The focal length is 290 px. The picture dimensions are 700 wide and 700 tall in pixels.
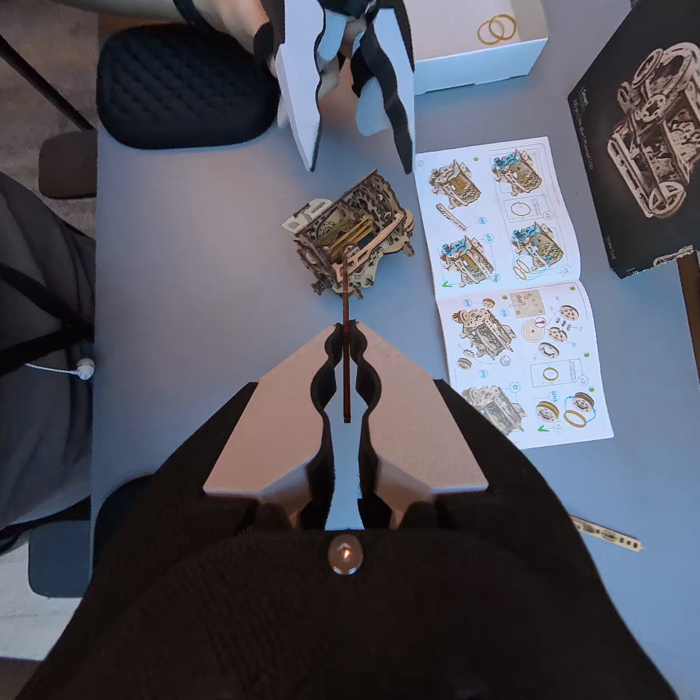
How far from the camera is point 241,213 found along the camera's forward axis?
303 millimetres

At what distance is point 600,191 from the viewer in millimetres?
285

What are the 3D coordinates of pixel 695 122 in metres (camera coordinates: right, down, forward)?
(0.239, -0.157, 0.203)

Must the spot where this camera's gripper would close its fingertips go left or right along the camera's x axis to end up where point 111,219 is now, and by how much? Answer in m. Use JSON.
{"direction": "left", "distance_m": 0.246}

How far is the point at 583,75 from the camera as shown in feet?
0.93

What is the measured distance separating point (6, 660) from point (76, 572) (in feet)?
0.67

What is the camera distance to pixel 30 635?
0.94m

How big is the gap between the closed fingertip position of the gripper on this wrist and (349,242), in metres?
0.10

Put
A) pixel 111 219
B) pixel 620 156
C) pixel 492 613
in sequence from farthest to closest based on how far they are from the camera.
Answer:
1. pixel 111 219
2. pixel 620 156
3. pixel 492 613

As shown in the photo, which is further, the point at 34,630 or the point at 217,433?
the point at 34,630

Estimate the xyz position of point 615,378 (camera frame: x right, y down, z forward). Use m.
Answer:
(0.252, 0.027, 0.278)

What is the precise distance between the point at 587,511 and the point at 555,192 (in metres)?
0.31

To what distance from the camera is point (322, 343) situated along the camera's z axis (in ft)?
0.38

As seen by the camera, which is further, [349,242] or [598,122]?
[598,122]

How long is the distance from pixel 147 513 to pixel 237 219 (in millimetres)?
304

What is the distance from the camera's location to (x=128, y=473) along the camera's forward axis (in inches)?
11.04

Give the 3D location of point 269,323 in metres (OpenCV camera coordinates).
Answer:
(-0.080, -0.027, 0.292)

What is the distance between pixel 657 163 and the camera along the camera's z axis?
23.1 centimetres

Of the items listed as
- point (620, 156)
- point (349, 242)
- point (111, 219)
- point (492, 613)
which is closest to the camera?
point (492, 613)

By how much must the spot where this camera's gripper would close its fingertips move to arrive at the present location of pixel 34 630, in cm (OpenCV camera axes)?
(-101.3, 91.6, 79.2)

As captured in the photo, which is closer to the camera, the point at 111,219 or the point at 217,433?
the point at 217,433

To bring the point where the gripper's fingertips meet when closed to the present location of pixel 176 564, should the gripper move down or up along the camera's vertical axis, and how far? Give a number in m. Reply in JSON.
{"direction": "down", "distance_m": 0.051}

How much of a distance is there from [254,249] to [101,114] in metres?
0.21

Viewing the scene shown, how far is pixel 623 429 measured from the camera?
0.896ft

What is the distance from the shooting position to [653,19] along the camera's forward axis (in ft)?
0.71

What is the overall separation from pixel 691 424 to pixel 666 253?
162mm

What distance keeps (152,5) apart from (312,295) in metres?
0.28
